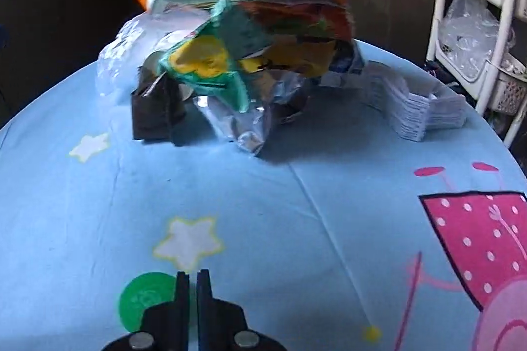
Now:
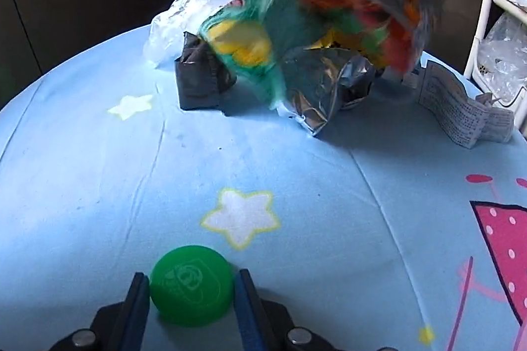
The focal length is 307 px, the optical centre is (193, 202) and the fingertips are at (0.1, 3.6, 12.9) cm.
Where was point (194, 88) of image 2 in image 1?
[147, 121]
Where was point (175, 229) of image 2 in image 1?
[132, 260]
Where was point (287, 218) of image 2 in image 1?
[230, 239]
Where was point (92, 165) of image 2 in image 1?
[58, 208]
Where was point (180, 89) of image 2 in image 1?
[134, 123]
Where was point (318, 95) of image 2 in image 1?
[254, 117]
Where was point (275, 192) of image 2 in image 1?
[218, 216]
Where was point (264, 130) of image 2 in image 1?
[208, 157]
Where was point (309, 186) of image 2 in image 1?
[251, 206]
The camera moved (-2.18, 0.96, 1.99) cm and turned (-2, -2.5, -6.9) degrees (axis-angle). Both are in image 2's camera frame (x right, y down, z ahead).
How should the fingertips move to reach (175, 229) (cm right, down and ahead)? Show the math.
In image 1: (132, 260)
Lens distortion: small
Without the rotation = (132, 260) rotated by (2, 2.5, 6.9) degrees = (140, 242)
Disparity in x = 140 - 175 = -35 px
Pixels from centre = 140 - 193 = -53 px
Depth = (focal length · move right - pixels from centre · move ahead) / disparity = (307 · (-2.18) - (-53) · 1.99) / (-35) = (-669.26 - (-105.47)) / (-35) = -563.79 / (-35) = 16.1 cm
Right of the camera = (x - centre x) · depth / focal length = (175 - 193) · 16.1 / 307 = -0.9 cm
Down from the camera = (y - centre y) · depth / focal length = (229 - 202) · 16.1 / 307 = 1.4 cm
From the fingertips = (right, down, depth) - fingertips = (-0.9, 1.4, 16.1) - (0.1, 3.6, 12.9) = (-1.0, -2.2, 3.2) cm
Would the fingertips close on that exact spot? no
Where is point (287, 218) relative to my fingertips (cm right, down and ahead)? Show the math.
In image 1: (230, 239)
Lens distortion: small
Without the rotation = (230, 239) rotated by (2, 2.5, 6.9) degrees = (239, 233)
Disparity in x = 239 - 287 = -48 px
Pixels from centre = 239 - 193 = 46 px
Depth = (focal length · move right - pixels from centre · move ahead) / disparity = (307 · (-2.18) - 46 · 1.99) / (-48) = (-669.26 - 91.54) / (-48) = -760.8 / (-48) = 15.8 cm
Right of the camera ≈ 5.0 cm
Down from the camera ≈ 0.8 cm
From the fingertips = (right, down, depth) - fingertips = (5.0, 0.8, 15.8) - (0.1, 3.6, 12.9) = (4.9, -2.8, 2.9) cm
Would the fingertips close on that exact spot? no
